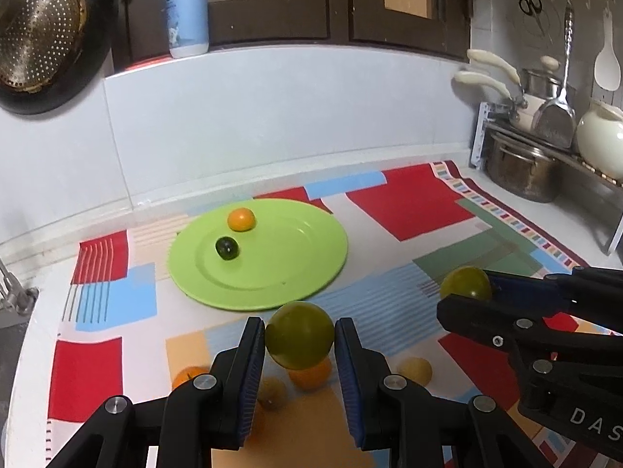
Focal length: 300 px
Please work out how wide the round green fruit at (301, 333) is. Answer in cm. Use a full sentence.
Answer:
The width of the round green fruit at (301, 333) is 2.9 cm.
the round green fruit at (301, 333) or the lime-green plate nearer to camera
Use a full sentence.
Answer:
Of the round green fruit at (301, 333) and the lime-green plate, nearest the camera position is the round green fruit.
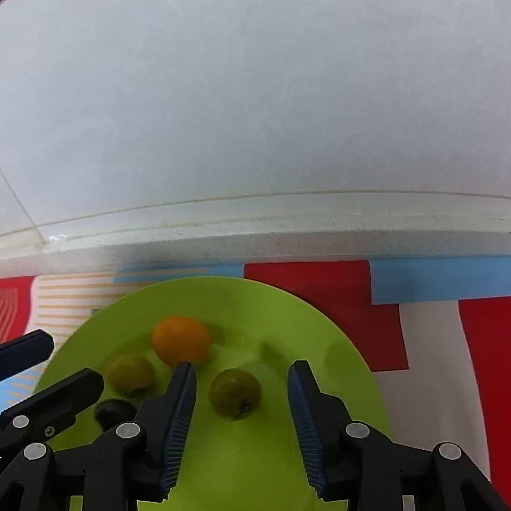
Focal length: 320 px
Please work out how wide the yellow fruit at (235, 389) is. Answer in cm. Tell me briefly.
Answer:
The width of the yellow fruit at (235, 389) is 2.7 cm.
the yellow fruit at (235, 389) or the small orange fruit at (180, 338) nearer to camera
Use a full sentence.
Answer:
Of the yellow fruit at (235, 389) and the small orange fruit at (180, 338), nearest the camera position is the yellow fruit.
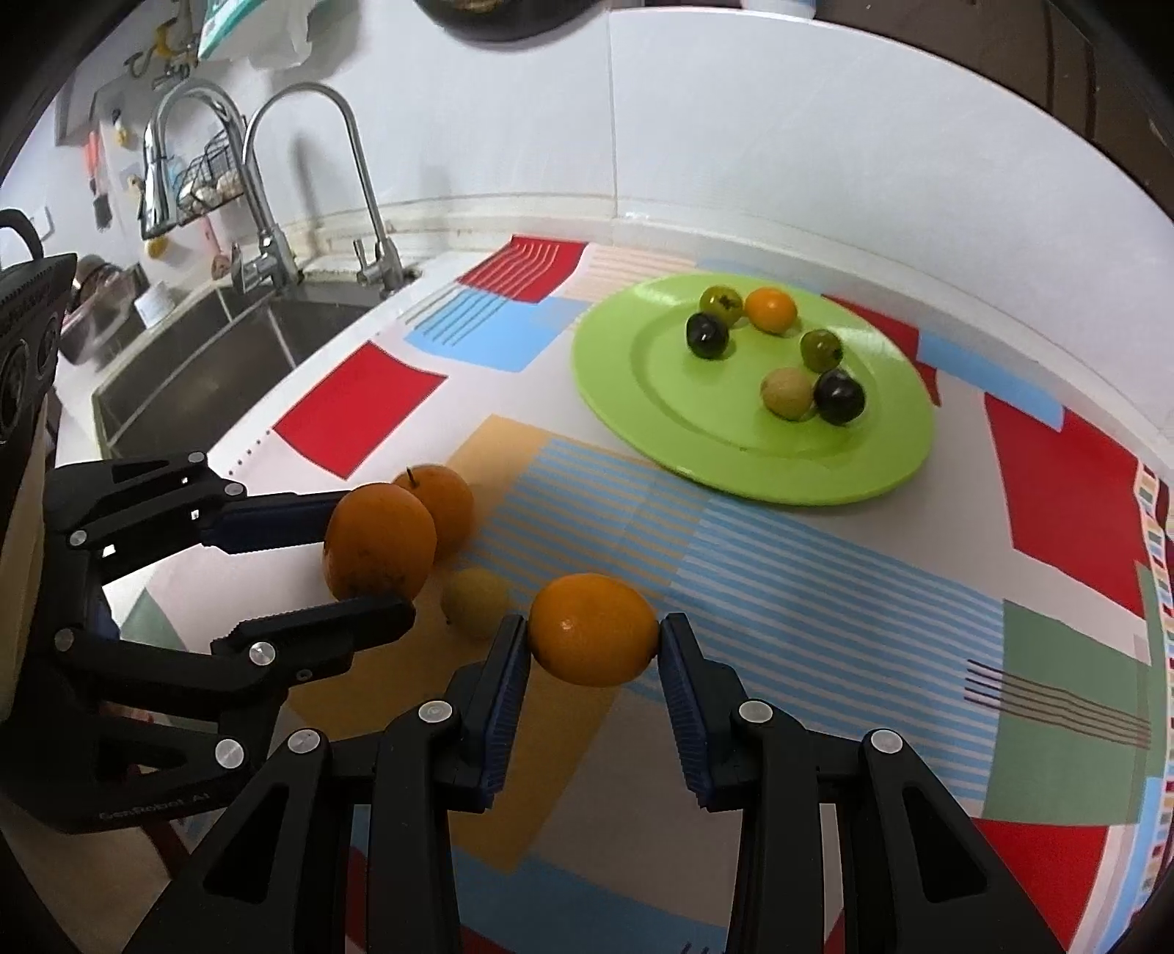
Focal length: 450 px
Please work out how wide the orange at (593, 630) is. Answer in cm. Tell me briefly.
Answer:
The width of the orange at (593, 630) is 3.4 cm.
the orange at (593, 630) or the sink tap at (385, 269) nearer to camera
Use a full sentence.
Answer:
Of the orange at (593, 630) and the sink tap at (385, 269), nearest the camera position is the orange.
